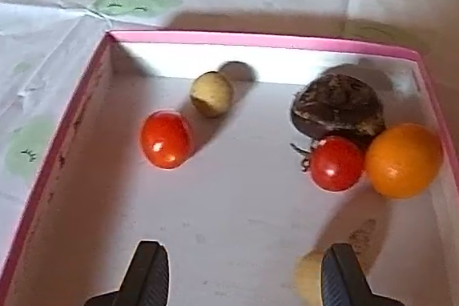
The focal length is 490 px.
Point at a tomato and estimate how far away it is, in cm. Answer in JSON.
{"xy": [336, 162], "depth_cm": 22.2}
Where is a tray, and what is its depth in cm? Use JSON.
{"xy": [38, 200], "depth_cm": 19.8}
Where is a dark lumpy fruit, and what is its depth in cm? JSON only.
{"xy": [339, 108], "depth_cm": 24.1}
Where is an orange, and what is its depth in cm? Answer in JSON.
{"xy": [404, 160], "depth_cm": 21.5}
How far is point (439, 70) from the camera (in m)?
0.315
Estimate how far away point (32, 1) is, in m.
0.357
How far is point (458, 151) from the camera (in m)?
0.263
